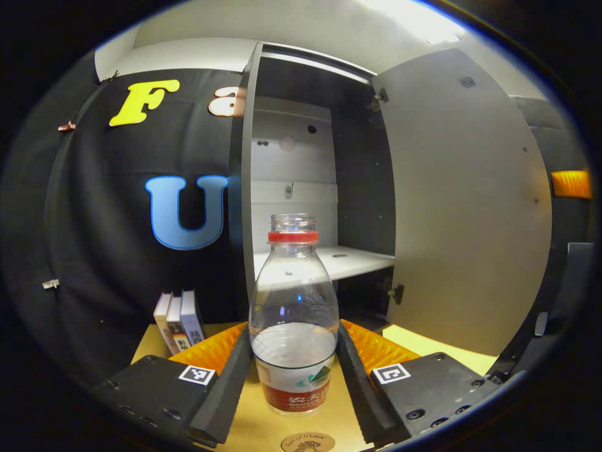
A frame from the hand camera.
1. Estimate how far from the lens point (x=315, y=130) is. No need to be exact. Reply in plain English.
The estimated depth of point (x=315, y=130) from the camera is 68 cm.
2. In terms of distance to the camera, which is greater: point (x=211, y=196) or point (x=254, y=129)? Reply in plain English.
Of point (x=211, y=196) and point (x=254, y=129), the more distant from the viewpoint is point (x=211, y=196).
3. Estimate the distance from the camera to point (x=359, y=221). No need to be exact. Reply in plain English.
The photo places point (x=359, y=221) at a depth of 61 cm.
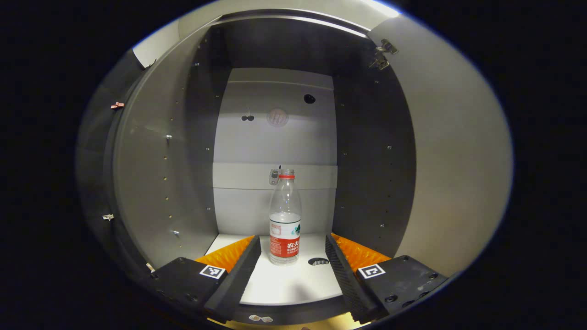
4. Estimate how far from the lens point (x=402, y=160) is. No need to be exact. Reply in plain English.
The estimated depth of point (x=402, y=160) from the camera is 19 cm.
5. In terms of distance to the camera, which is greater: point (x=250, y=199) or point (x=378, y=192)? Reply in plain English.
Of point (x=250, y=199) and point (x=378, y=192), the more distant from the viewpoint is point (x=250, y=199).
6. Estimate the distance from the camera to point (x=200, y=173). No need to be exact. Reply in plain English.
The photo places point (x=200, y=173) at a depth of 29 cm.
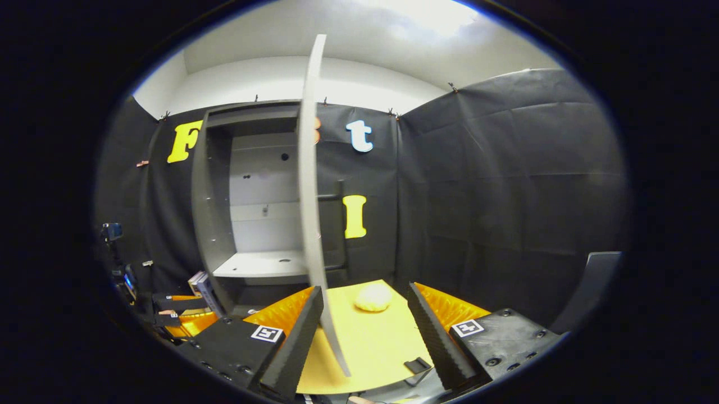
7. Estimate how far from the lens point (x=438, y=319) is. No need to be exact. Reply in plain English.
The estimated depth of point (x=438, y=319) from the camera is 8 cm.
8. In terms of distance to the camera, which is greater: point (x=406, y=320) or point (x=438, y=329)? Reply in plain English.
Of point (x=406, y=320) and point (x=438, y=329), the more distant from the viewpoint is point (x=406, y=320).
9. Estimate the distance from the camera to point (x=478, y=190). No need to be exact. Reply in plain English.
The photo places point (x=478, y=190) at a depth of 71 cm.
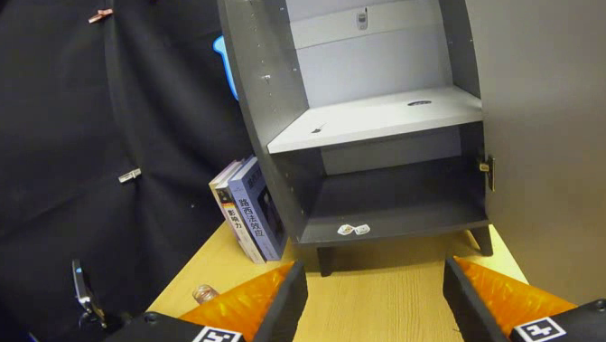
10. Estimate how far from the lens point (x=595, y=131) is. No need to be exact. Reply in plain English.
The estimated depth of point (x=595, y=131) from the camera is 13 cm.
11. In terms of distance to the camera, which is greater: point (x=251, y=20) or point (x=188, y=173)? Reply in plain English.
Of point (x=251, y=20) and point (x=188, y=173), the more distant from the viewpoint is point (x=188, y=173).
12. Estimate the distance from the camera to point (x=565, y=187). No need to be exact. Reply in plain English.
The photo places point (x=565, y=187) at a depth of 18 cm.
